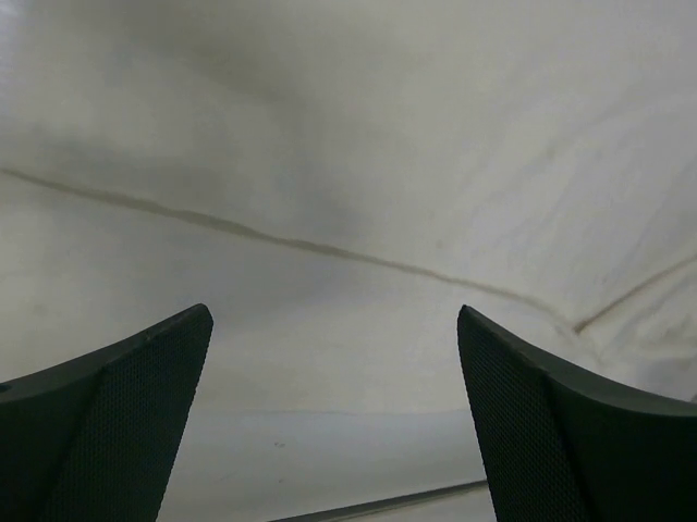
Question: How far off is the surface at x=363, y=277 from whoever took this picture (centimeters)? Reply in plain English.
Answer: The surface at x=363, y=277 appears at a camera distance of 24.8 centimeters.

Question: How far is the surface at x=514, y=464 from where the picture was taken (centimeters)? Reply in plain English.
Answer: The range from the camera to the surface at x=514, y=464 is 9.6 centimeters.

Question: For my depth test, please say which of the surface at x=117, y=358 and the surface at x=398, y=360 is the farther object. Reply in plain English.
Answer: Of the surface at x=117, y=358 and the surface at x=398, y=360, the one with the larger depth is the surface at x=398, y=360.

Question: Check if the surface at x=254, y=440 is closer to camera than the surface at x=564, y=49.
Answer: no

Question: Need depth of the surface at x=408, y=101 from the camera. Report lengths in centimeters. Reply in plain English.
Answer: The z-distance from the camera to the surface at x=408, y=101 is 20.8 centimeters.

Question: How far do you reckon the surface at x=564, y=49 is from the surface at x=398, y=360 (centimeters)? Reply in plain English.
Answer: The estimated distance from the surface at x=398, y=360 to the surface at x=564, y=49 is 21.3 centimeters.

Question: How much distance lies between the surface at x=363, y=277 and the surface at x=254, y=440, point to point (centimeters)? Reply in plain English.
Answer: Measured point to point, the surface at x=363, y=277 and the surface at x=254, y=440 are 12.8 centimeters apart.

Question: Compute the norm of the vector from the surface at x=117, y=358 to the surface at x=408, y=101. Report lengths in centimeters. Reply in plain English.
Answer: As the crow flies, the surface at x=117, y=358 to the surface at x=408, y=101 is 17.2 centimeters.

